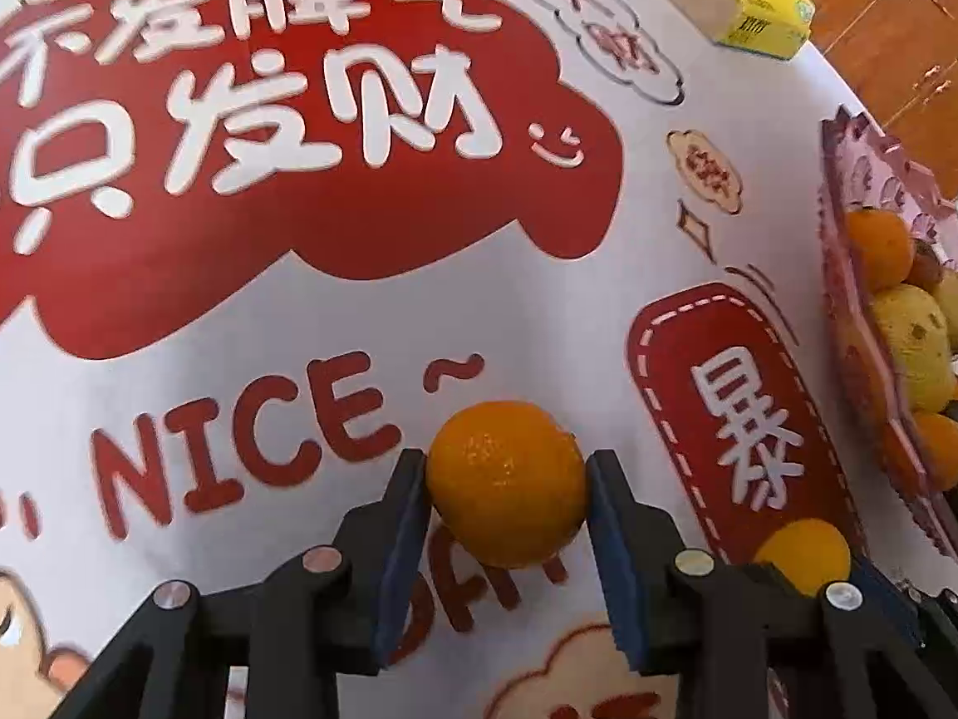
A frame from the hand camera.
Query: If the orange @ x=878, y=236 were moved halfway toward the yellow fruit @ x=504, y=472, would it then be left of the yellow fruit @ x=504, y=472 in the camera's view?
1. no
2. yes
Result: 1. no
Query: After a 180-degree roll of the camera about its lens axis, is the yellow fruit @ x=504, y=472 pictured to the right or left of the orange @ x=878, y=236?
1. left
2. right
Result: 2. right
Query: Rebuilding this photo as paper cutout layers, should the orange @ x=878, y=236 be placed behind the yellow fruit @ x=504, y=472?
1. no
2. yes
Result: 2. yes
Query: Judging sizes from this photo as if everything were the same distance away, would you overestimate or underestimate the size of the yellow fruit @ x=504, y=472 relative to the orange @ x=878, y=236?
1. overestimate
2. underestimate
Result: 1. overestimate
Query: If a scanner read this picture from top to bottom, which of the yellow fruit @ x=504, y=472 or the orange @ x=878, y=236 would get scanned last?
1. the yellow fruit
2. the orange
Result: 1. the yellow fruit
